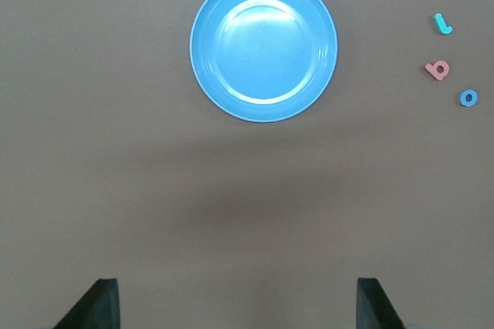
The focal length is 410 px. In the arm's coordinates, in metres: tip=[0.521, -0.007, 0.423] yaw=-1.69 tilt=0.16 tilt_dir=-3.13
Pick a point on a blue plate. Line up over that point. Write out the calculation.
Blue plate: pixel (263, 41)
Spot straight below the gripper: (250, 106)
Offset right in the picture ≈ 0.021 m
Offset up in the picture ≈ 0.089 m
Picture right, in the arm's axes = (cos(yaw), sin(yaw)) = (cos(-1.69), sin(-1.69)) = (-0.119, -0.993)
Picture up, in the arm's axes = (-sin(yaw), cos(yaw)) = (0.993, -0.119)
Move = offset right × picture right + offset up × picture up = 0.021 × (-0.119, -0.993) + 0.089 × (0.993, -0.119) = (0.086, -0.031) m
Goal = tip + move = (0.521, -0.007) + (0.086, -0.031) = (0.607, -0.038) m
Length of the move = √(0.086² + (-0.031)²) = 0.091 m
Lined up already (within 0.02 m)? 0.091 ≥ 0.02, so no
